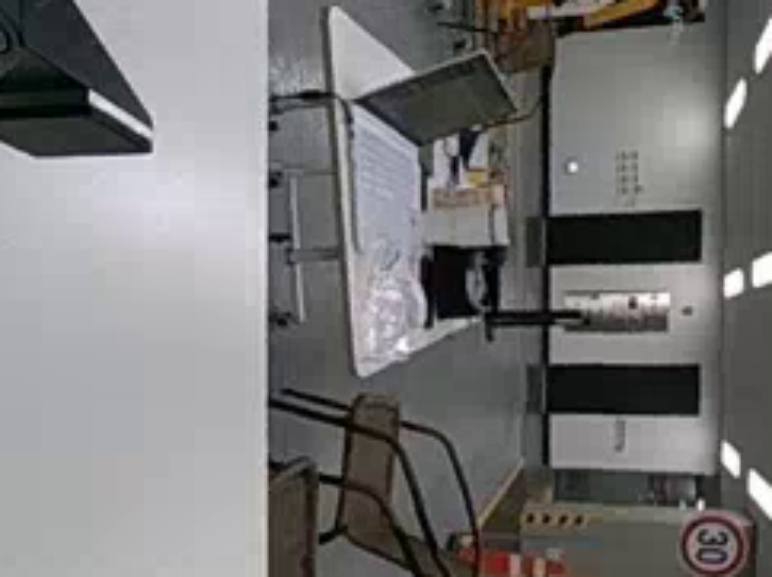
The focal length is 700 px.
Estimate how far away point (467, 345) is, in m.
6.101
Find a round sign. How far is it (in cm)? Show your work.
Location: (712, 543)
Endpoints: (681, 546), (748, 546)
Size in the image = 748 - 681 = 67 px
True size ~ 44.8 cm
Depth = focal length * true size / size in the image = 700 * 44.8 / 67 = 468.1 cm
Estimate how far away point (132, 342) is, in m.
0.474
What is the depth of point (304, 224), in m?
2.596
